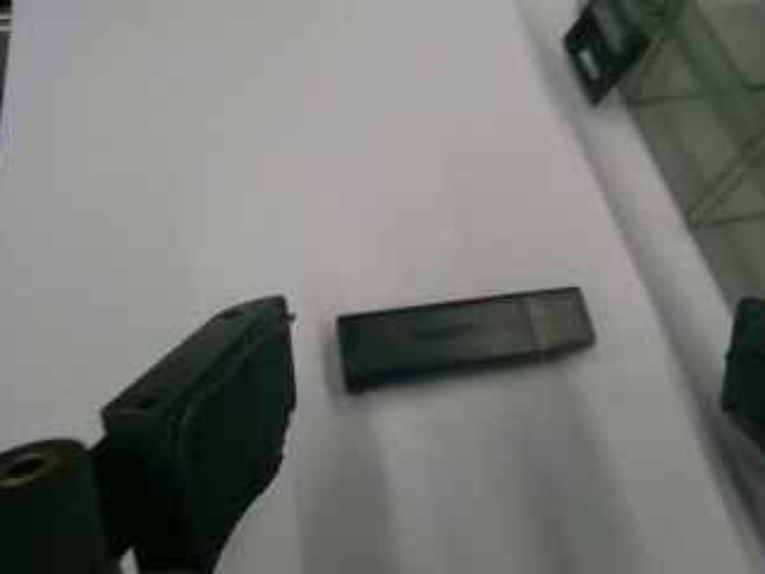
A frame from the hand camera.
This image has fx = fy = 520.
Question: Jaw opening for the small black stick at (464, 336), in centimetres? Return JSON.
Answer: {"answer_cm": 1.5}

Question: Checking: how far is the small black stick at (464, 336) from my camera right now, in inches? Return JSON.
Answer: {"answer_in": 4.8}

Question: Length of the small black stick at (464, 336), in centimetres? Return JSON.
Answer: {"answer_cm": 6.0}

